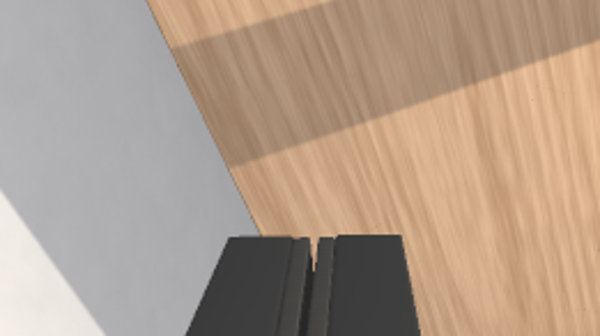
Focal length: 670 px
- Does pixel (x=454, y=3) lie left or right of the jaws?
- Should be right.
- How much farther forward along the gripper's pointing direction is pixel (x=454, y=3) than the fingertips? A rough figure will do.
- 12 inches in the pointing direction.
